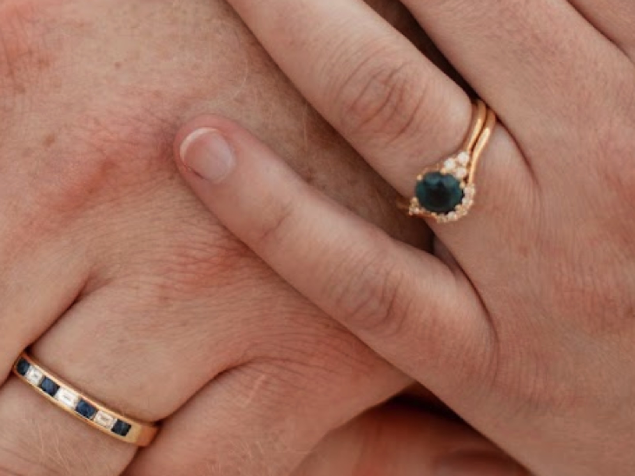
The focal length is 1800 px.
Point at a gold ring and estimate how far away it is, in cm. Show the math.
Pixel: (82, 405)
Edges: (14, 366), (151, 442)
Apparent size = sqrt((151 - 14)^2 + (442 - 366)^2) = 157 px
True size ≈ 2.1 cm
Distance = focal length * true size / apparent size = 1800 * 2.1 / 157 = 24.1 cm
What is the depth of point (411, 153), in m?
0.235
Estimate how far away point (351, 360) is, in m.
0.246
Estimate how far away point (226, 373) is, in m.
0.246
